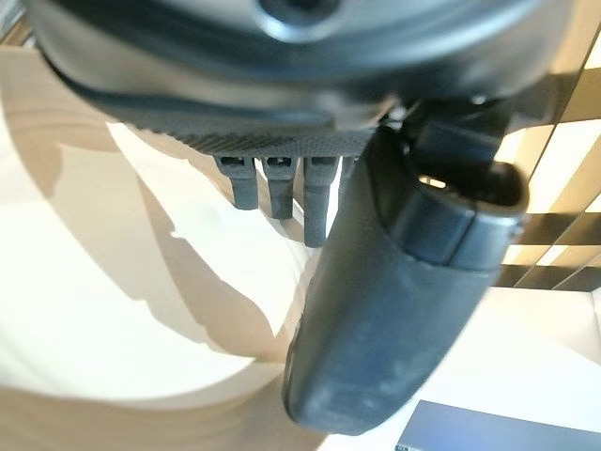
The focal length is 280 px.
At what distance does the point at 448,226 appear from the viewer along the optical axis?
0.158 ft

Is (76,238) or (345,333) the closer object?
(345,333)

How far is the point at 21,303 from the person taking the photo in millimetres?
94

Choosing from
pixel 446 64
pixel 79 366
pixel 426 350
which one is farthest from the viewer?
pixel 79 366

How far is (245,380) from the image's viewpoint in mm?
128

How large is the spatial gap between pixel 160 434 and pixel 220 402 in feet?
0.074

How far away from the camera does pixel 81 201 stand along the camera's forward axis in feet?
0.407

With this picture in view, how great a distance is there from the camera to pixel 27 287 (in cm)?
9.7

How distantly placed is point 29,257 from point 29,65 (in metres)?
0.105

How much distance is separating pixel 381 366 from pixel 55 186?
0.146 meters

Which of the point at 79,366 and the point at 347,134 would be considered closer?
the point at 347,134

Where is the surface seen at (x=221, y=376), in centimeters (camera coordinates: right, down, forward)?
(-4.0, 5.9, 12.4)

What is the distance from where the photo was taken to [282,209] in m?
0.153

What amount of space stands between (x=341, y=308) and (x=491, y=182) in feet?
0.130

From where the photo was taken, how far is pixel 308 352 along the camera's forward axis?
0.253 ft

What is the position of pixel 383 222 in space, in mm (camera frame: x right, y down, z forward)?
(13, -3, 52)

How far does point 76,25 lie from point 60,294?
9.7 centimetres

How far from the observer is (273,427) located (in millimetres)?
123

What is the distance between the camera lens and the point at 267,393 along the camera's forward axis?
130 millimetres

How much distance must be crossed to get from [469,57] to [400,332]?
5.1 cm

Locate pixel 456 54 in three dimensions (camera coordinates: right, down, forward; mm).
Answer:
(21, -26, 41)

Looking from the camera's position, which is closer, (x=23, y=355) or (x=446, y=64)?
(x=446, y=64)

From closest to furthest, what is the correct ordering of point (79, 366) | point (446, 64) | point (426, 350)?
point (446, 64) → point (426, 350) → point (79, 366)
